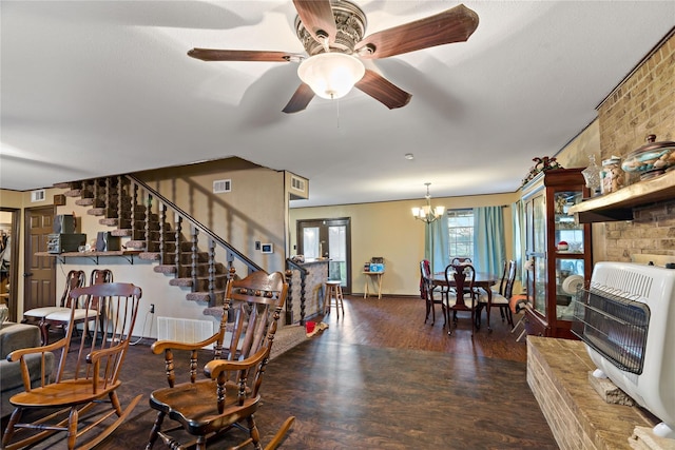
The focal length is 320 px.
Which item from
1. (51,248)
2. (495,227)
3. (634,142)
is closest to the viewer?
(634,142)

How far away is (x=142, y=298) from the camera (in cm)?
450

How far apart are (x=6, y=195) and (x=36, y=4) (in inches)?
237

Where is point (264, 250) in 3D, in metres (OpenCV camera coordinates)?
(-1.08, 0.37, 4.73)

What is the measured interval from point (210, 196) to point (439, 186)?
4047 millimetres

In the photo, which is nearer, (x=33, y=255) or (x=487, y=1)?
(x=487, y=1)

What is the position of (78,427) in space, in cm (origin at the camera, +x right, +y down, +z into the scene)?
(-182, 143, 226)

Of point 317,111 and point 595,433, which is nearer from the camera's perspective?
point 595,433

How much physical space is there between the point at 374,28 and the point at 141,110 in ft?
6.27

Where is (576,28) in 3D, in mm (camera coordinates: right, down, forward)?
(1209, -993, 1628)

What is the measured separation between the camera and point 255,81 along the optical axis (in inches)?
83.4

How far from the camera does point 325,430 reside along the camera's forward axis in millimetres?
2217

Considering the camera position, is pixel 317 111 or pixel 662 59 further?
pixel 317 111

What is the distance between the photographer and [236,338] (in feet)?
6.89

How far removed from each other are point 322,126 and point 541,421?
2860mm

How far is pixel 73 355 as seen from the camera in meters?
3.82

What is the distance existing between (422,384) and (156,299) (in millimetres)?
3628

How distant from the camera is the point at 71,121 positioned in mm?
2680

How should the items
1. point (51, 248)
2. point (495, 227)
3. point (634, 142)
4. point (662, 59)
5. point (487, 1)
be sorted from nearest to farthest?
point (487, 1)
point (662, 59)
point (634, 142)
point (51, 248)
point (495, 227)

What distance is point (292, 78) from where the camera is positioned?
6.86ft

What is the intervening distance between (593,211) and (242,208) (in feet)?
13.9

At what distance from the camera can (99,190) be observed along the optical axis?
4.81 meters

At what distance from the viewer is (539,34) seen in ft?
5.44
